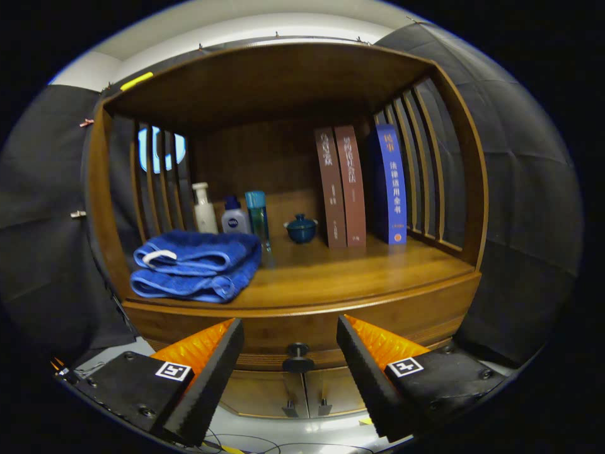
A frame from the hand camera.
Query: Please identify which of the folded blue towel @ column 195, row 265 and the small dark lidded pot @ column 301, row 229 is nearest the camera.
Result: folded blue towel
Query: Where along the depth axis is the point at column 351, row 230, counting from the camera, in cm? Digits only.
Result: 40.2
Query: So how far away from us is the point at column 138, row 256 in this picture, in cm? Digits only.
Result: 23.4
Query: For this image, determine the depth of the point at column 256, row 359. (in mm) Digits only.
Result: 214
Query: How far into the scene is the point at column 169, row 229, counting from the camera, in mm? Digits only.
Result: 379
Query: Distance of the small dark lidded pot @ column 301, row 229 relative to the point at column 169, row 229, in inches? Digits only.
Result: 11.4
